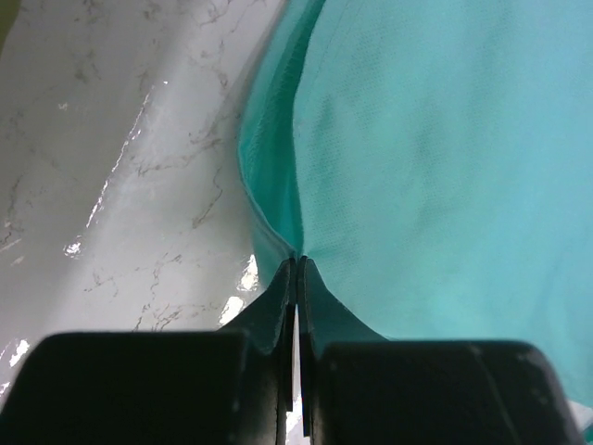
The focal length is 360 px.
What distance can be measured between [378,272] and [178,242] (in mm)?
102

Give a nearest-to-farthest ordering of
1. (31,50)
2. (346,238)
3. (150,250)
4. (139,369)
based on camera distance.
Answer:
(139,369)
(31,50)
(150,250)
(346,238)

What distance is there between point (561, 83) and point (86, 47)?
218 mm

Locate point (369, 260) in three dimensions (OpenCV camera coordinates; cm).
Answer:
(3.5, 1.9, 18.8)

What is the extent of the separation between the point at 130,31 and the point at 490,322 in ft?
0.798

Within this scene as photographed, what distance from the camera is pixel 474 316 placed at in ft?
0.723

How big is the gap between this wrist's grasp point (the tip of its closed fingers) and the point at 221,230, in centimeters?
4.1

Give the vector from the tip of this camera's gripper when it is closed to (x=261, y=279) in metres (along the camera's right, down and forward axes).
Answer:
(-0.018, 0.009, 0.029)

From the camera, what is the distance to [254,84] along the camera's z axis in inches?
5.80

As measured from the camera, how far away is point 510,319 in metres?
0.230

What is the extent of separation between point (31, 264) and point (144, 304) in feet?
0.157

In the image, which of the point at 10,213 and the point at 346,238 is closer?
the point at 10,213

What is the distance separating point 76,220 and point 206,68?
8.1 centimetres

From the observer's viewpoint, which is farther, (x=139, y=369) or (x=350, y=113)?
(x=350, y=113)

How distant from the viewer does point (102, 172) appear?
0.144 metres

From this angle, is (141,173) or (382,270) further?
(382,270)

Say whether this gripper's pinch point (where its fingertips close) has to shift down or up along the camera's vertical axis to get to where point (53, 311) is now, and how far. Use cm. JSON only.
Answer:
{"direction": "down", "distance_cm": 2.0}

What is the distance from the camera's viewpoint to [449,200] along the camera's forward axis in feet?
0.619

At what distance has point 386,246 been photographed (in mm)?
188

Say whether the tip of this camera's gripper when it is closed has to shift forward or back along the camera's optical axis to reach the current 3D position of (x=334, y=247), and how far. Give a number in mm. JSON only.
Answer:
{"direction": "forward", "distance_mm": 31}

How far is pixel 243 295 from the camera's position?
178 mm

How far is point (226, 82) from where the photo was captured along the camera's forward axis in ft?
0.476

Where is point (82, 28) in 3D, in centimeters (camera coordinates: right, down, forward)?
(-7.8, -7.0, 12.7)

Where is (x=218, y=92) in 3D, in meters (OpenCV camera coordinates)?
(-0.034, -0.053, 0.146)

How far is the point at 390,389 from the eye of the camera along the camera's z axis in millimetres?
31

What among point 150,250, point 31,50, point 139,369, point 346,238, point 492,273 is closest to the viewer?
point 139,369
